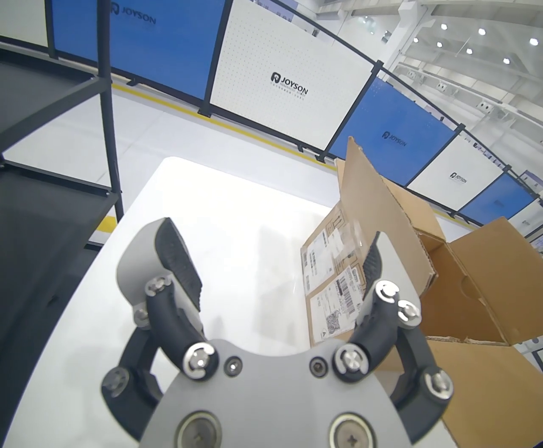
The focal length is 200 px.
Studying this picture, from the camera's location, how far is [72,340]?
21.9 centimetres

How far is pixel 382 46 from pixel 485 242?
5804 mm

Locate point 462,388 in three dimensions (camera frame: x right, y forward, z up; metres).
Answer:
(0.180, 0.174, -0.160)

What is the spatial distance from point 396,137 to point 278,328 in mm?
2922

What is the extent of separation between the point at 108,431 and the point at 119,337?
0.10 metres

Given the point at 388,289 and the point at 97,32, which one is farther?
the point at 97,32

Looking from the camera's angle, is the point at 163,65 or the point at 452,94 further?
the point at 452,94

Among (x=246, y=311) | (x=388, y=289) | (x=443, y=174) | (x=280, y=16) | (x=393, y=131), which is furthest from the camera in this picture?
(x=443, y=174)

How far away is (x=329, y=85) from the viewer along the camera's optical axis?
206.3 cm

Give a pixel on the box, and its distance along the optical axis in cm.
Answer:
[384,205], 20.2 cm

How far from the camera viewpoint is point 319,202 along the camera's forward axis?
76.89 inches

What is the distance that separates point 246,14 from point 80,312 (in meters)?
2.35

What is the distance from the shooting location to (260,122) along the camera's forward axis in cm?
228.4

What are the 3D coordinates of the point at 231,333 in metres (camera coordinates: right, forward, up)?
(-0.068, 0.300, -0.164)

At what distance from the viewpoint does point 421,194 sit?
10.349 feet

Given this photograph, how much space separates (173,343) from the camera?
6.7cm

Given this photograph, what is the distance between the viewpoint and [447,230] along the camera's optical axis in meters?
2.86

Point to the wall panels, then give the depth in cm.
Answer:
(292, 68), 193.8 cm

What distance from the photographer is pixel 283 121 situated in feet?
7.52
